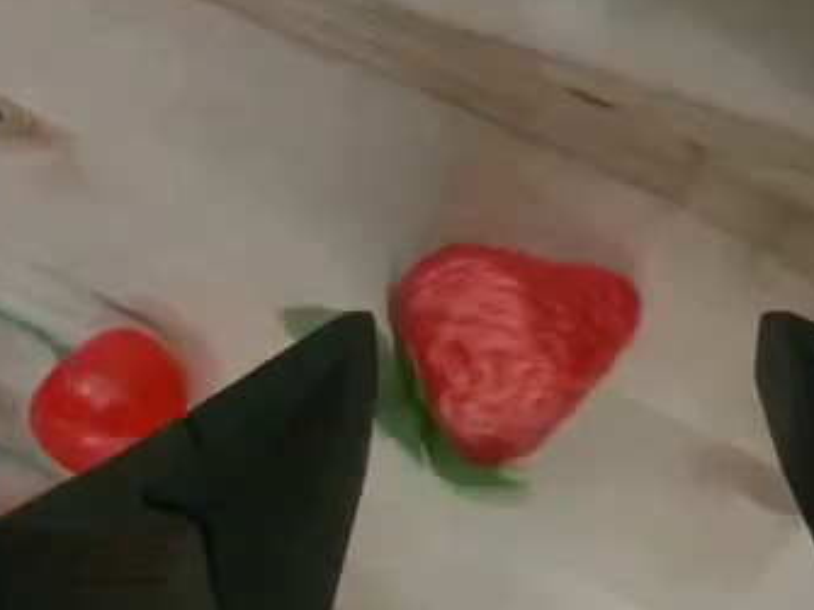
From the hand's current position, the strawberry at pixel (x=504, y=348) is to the left.
